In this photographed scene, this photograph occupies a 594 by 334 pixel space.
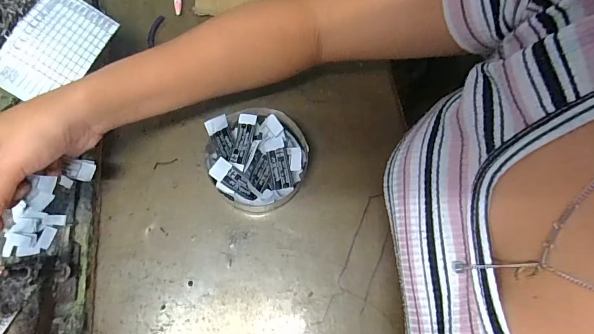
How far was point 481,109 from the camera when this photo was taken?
23.4 centimetres

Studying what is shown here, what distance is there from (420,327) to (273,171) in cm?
17.5

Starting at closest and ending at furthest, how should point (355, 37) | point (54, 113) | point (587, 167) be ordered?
point (587, 167), point (54, 113), point (355, 37)

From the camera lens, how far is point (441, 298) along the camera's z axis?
248mm

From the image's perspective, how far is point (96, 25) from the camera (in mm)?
321

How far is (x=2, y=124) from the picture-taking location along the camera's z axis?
0.811ft

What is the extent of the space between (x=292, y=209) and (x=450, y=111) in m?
0.180

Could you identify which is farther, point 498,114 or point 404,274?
point 404,274

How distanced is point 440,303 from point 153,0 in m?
0.442

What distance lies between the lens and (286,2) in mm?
313

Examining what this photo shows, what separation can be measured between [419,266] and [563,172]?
0.110 m

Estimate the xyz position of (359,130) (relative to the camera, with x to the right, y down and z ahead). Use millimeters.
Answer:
(66, -41, 408)

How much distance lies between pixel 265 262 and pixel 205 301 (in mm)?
65

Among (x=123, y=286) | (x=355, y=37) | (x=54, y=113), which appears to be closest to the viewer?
(x=54, y=113)

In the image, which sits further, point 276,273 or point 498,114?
point 276,273

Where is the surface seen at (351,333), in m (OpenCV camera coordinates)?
(0.049, 0.151, 0.353)

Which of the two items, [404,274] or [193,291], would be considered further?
[193,291]

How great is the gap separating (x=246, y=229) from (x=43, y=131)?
0.195 meters

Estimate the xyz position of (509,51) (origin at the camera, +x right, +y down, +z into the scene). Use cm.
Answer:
(12.6, -6.9, 22.8)

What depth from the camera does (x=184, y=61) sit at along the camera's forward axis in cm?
29.4

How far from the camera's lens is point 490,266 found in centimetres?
22.0

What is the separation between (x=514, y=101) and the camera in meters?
0.209

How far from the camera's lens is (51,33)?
29.9cm
